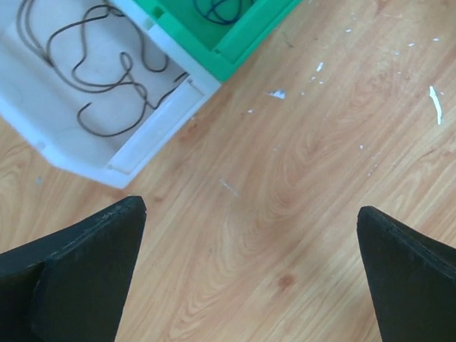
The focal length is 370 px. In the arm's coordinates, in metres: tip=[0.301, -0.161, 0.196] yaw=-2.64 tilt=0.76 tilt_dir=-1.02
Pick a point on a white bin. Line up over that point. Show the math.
White bin: at (157, 134)
Spot straight below the gripper: (260, 160)
Gap right in the image ≈ -0.080 m
Gap up in the image ≈ 0.022 m
Image right, in the arm's axes = (cos(yaw), sin(yaw)) = (cos(-2.64), sin(-2.64)) = (-0.877, -0.481)
Image up, in the arm's axes = (-sin(yaw), cos(yaw)) = (0.481, -0.877)
Move = gap right × image right + gap up × image up = -0.080 × (-0.877, -0.481) + 0.022 × (0.481, -0.877) = (0.081, 0.019) m
New position = tip + move = (0.301, -0.161) + (0.081, 0.019) = (0.382, -0.142) m
Length of the move = √(0.081² + 0.019²) = 0.083 m
Lined up to begin with (within 0.02 m)? 0.083 ≥ 0.02, so no
